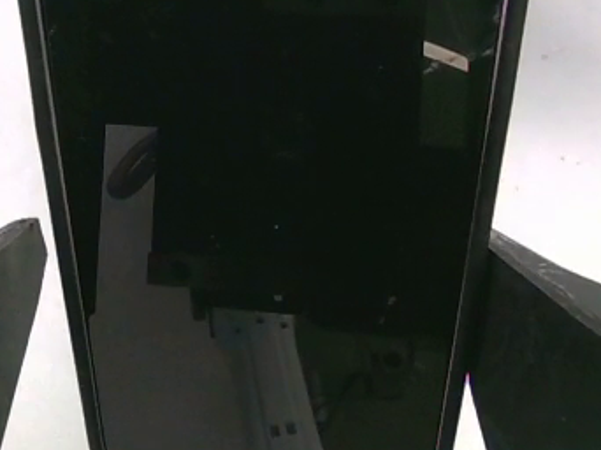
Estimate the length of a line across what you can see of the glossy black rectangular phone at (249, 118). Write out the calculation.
Actual size ≈ 7.7 cm
Endpoints: (37, 118), (506, 118)
Size in the image = 506 - 37 = 469 px
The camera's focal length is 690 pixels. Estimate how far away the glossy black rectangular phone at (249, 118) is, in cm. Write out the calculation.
Distance = focal length · actual size / size in the image = 690 · 7.7 / 469 = 11.3 cm
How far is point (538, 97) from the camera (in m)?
0.325
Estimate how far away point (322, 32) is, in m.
0.106
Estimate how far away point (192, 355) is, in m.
0.129
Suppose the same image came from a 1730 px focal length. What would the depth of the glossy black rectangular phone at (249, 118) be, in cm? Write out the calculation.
Distance = focal length · actual size / size in the image = 1730 · 7.7 / 469 = 28.4 cm
